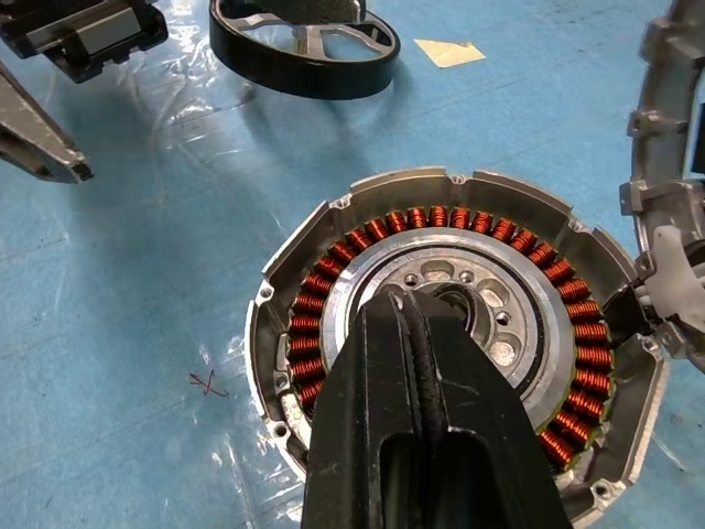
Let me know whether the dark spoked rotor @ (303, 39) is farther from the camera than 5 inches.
Yes
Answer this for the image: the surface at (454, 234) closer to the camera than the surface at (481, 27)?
Yes
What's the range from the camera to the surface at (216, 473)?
5.2 inches
